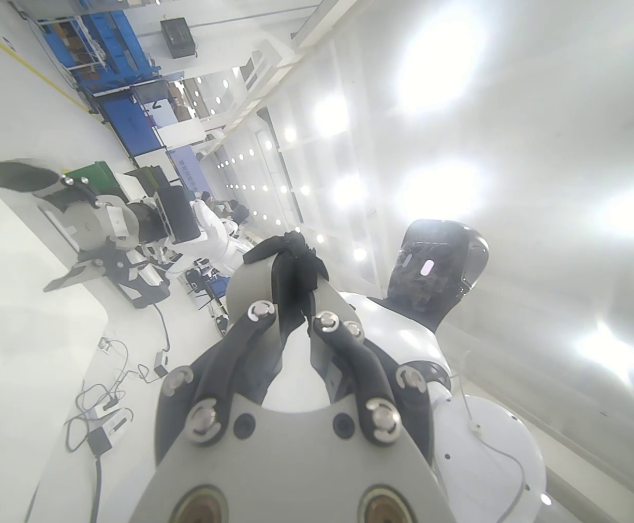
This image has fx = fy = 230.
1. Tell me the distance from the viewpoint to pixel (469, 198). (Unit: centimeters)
It's roughly 575.0 cm from the lens.
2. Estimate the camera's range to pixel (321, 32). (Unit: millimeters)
It's 6534 mm away.
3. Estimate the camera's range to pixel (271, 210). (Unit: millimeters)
Maybe 11779 mm.
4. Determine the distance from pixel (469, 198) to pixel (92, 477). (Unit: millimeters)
It comes to 7106 mm.
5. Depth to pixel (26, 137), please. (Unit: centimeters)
It's about 201.9 cm away.
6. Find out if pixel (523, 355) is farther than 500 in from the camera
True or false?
False.
